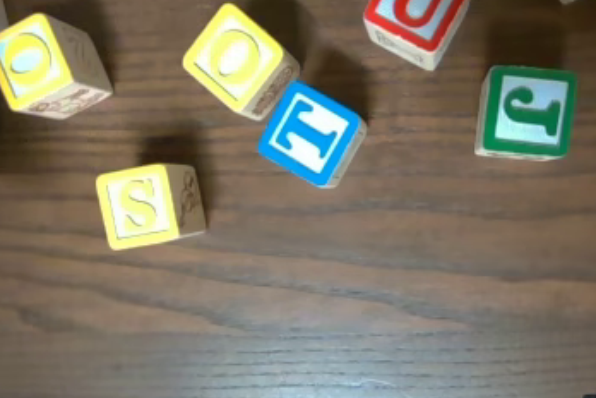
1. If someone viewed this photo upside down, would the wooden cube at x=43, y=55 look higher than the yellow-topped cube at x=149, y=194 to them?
No
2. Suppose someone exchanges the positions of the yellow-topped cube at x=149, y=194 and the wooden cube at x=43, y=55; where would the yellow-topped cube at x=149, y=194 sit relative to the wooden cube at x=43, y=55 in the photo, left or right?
Left
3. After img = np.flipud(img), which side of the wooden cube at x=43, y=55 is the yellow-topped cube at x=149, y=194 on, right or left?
Right
